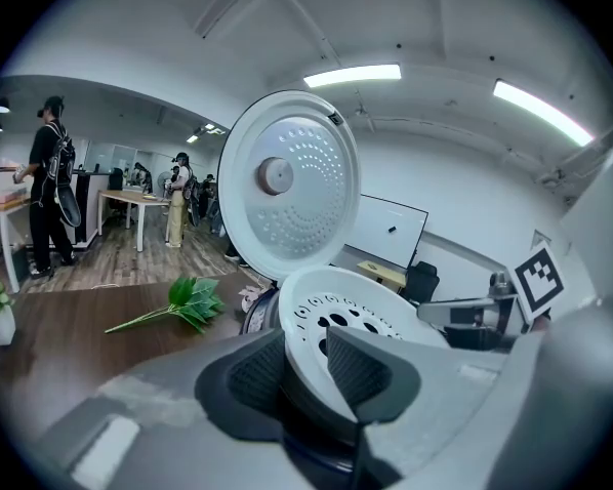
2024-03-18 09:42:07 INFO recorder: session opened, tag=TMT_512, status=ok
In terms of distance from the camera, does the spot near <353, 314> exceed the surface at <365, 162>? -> no
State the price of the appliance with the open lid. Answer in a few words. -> Can't tell from the photo.
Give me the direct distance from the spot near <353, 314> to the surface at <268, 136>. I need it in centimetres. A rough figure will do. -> 25
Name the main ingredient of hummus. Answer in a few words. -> Chickpeas
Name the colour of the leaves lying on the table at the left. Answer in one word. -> Green
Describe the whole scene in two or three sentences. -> A gripper is close to a white perforated basket in a rice cooker-like appliance with its lid open, on a dark brown table. A sprig of leaves lies to the left, and a robotic arm with a black and white marker is on the right. Behind them is a bright room with several people, tables, a whiteboard and ceiling lights.
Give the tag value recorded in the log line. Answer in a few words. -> TMT_512
